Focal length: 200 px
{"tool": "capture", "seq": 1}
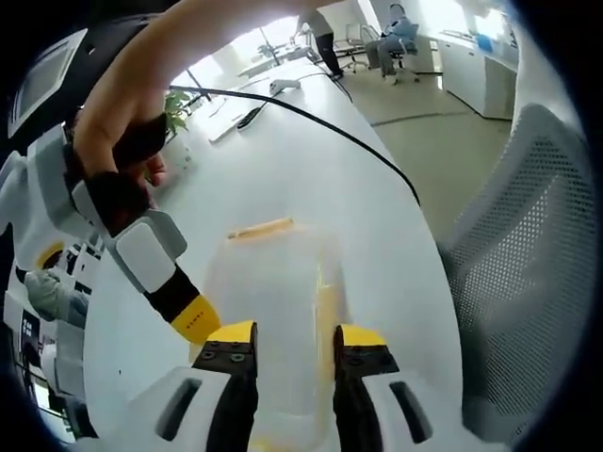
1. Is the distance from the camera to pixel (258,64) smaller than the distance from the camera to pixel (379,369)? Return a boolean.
false
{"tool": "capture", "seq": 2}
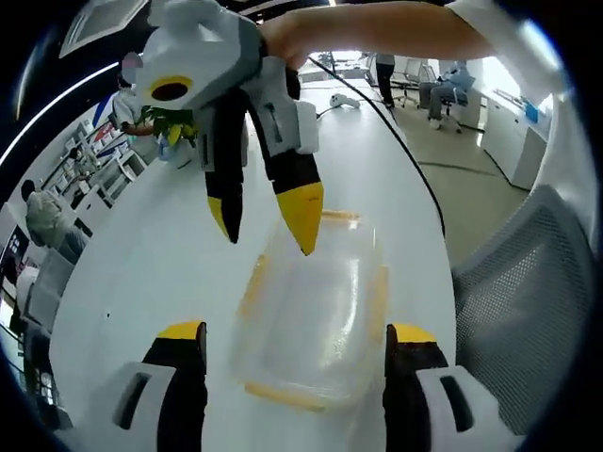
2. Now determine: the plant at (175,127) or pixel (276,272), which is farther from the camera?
the plant at (175,127)
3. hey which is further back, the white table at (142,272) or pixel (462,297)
the white table at (142,272)
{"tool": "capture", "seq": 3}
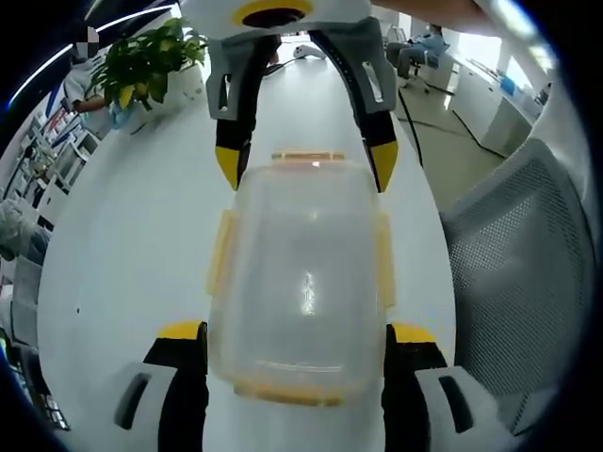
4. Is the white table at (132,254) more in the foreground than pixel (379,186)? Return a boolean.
false
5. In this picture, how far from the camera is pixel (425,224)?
19.6 cm
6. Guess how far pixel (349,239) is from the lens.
16.9 cm
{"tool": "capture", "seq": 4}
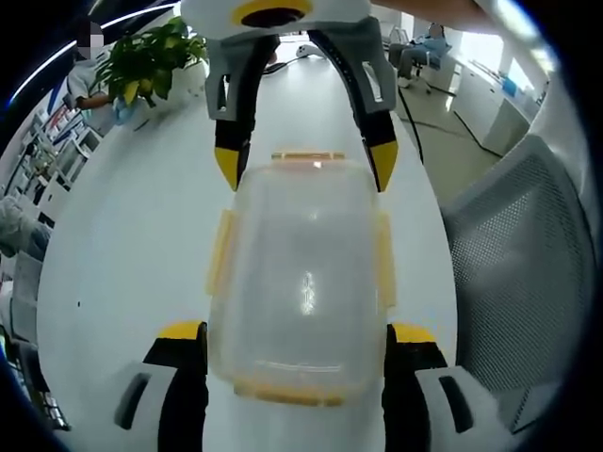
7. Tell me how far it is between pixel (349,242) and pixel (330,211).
3.3 cm
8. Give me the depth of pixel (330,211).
17.5 cm
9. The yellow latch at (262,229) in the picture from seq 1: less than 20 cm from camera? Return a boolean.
false
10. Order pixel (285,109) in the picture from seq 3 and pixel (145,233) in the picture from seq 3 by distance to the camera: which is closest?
pixel (145,233) in the picture from seq 3
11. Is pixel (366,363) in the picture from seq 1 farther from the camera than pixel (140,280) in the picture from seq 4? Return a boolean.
false
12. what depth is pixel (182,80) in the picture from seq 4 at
33.2 cm
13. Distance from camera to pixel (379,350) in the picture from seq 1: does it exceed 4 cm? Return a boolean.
true
